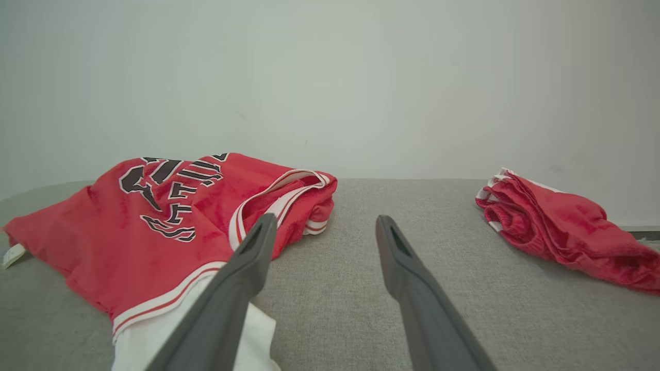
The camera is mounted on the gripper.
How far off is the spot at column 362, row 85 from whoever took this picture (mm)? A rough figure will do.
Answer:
633
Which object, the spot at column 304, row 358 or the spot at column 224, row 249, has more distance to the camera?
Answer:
spot at column 224, row 249
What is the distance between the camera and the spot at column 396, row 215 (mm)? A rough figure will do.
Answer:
330
